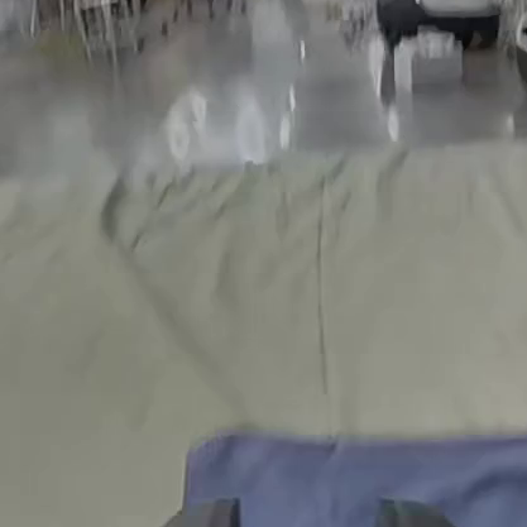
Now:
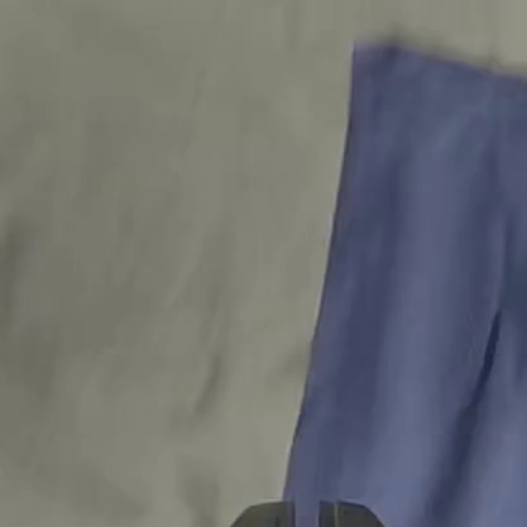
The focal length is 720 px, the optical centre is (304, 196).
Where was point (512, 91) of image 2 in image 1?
[362, 464]
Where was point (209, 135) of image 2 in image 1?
out of view
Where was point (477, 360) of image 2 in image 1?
out of view
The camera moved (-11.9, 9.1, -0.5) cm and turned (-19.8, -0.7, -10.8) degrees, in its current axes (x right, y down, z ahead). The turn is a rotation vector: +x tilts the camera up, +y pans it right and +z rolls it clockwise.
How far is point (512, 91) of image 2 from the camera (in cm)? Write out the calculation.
Same point in image 1: (362, 464)
Lens distortion: too large to triangulate
Estimated depth ≈ 48.1 cm
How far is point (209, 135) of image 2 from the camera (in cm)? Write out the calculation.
Same point in image 1: out of view, so can't triangulate
Estimated depth ≈ 42.2 cm
